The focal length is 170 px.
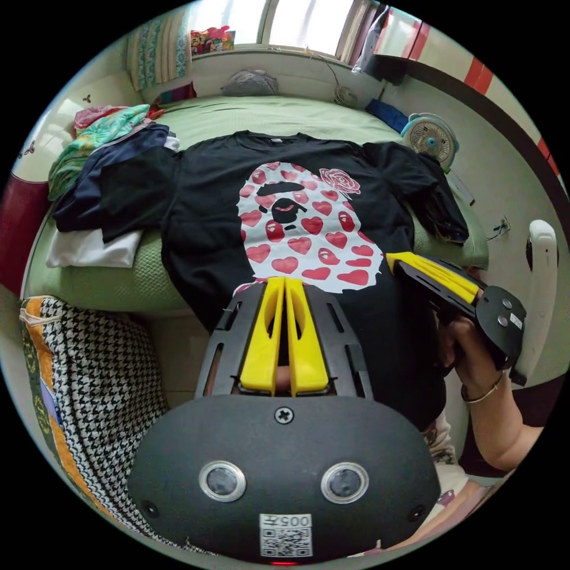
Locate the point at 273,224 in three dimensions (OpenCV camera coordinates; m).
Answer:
(-0.024, -0.112, 0.278)

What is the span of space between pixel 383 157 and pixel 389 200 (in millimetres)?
173

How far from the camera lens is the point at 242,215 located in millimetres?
278

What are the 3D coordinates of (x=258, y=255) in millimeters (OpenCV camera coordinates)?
(-46, -54, 263)

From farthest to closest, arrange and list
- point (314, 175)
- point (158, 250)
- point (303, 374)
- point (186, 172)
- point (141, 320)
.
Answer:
point (141, 320)
point (314, 175)
point (186, 172)
point (158, 250)
point (303, 374)

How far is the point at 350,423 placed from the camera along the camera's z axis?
0.143 ft

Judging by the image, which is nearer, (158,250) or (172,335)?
(158,250)

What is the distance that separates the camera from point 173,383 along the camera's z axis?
532 mm

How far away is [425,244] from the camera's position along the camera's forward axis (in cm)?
33.8

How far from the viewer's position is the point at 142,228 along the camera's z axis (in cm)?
22.5

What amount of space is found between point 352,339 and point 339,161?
0.489m

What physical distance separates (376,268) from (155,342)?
2.671ft

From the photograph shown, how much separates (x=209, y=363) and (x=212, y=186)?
0.343m

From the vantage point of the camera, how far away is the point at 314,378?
0.209 ft

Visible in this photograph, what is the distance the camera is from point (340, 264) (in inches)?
9.28

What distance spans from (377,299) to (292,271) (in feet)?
0.401

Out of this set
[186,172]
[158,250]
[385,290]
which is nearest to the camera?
[385,290]

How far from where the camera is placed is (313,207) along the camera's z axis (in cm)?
29.7

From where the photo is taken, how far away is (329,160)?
0.364 meters

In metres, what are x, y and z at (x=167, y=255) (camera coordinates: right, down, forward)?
(-0.202, -0.056, 0.235)

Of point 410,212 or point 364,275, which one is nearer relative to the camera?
point 364,275

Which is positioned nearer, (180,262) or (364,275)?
(364,275)

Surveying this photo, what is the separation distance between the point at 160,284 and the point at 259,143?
1.422 feet
